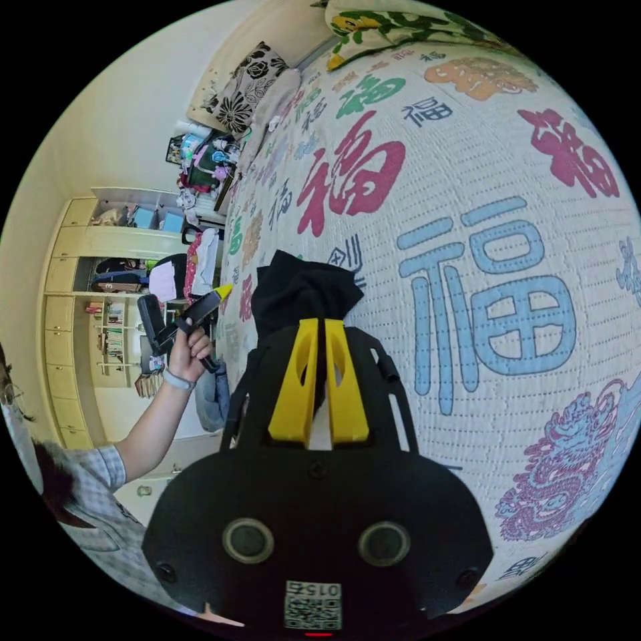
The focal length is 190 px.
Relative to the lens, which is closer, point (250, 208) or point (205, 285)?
point (250, 208)

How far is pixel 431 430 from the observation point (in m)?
0.105

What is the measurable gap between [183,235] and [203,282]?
1.651ft

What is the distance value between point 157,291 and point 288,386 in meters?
1.615

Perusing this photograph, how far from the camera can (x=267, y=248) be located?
322 mm

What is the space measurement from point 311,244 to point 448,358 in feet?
0.624

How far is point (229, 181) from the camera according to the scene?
2.921ft

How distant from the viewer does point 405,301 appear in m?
0.128

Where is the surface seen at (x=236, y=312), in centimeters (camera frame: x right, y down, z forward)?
(-22.5, -3.2, 46.4)

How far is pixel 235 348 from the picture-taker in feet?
1.542

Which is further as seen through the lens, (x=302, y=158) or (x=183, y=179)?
(x=183, y=179)

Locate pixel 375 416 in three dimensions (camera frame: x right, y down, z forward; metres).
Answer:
(0.020, 0.035, 0.064)

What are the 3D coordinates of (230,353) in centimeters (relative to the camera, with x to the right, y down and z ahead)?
(-27.7, 8.8, 52.1)

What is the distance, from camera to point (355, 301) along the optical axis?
6.27 inches

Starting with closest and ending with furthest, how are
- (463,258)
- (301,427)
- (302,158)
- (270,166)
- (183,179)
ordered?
(301,427) → (463,258) → (302,158) → (270,166) → (183,179)

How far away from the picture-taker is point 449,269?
10.4 centimetres

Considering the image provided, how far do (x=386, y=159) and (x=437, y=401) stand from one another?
0.699ft

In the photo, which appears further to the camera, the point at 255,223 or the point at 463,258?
the point at 255,223

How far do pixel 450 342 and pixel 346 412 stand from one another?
3.29 inches

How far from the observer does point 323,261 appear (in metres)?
0.197

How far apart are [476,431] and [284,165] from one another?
1.619ft

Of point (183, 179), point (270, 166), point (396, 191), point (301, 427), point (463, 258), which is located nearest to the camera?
point (301, 427)

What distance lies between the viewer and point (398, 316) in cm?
13.2
